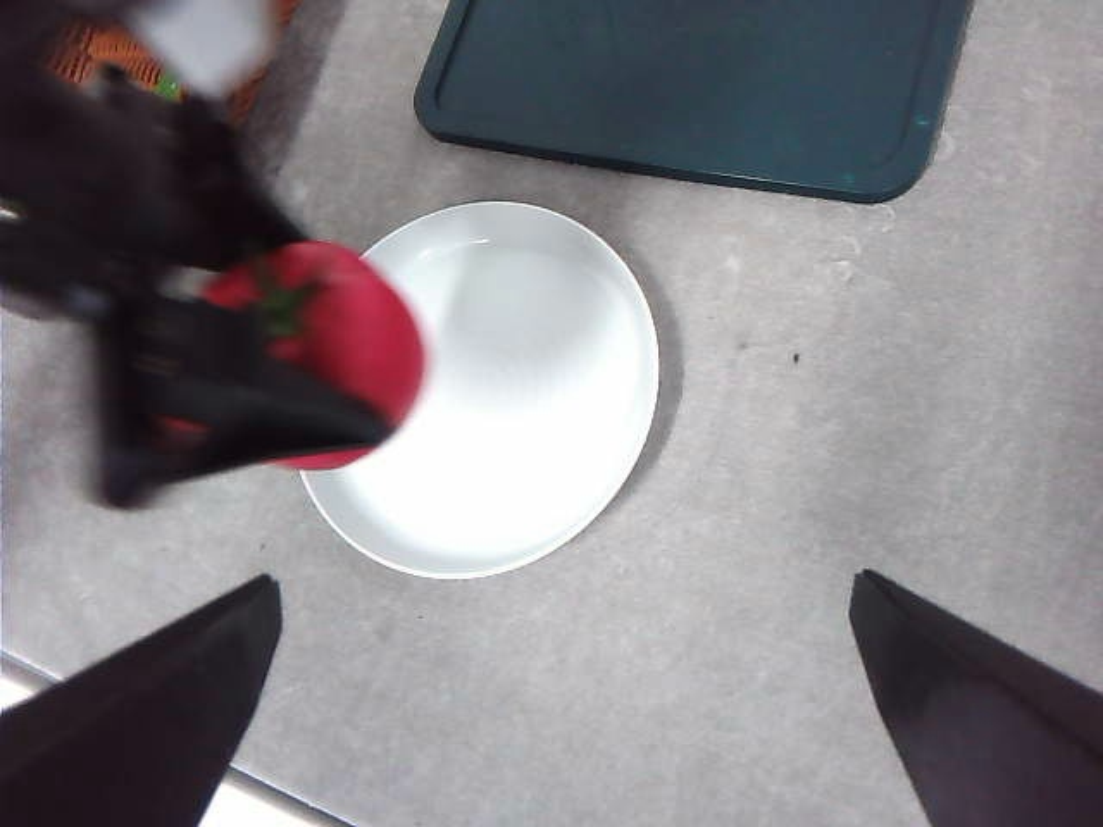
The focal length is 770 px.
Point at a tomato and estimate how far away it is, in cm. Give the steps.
Position in the image: (338, 323)
Endpoints: (258, 259), (418, 388)
Size in pixels = √((418 - 258)² + (388 - 259)²) = 206 px
Physical size ≈ 6.5 cm
Distance = focal length × physical size / size in pixels = 770 × 6.5 / 206 = 24.3 cm
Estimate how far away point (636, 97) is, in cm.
39.7
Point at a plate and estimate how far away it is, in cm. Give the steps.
Position in the image: (523, 438)
Endpoints: (440, 578), (545, 209)
Size in pixels = √((545 - 440)² + (578 - 209)²) = 384 px
Physical size ≈ 18.2 cm
Distance = focal length × physical size / size in pixels = 770 × 18.2 / 384 = 36.5 cm
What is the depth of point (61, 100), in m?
0.19
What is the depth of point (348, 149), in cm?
44.7
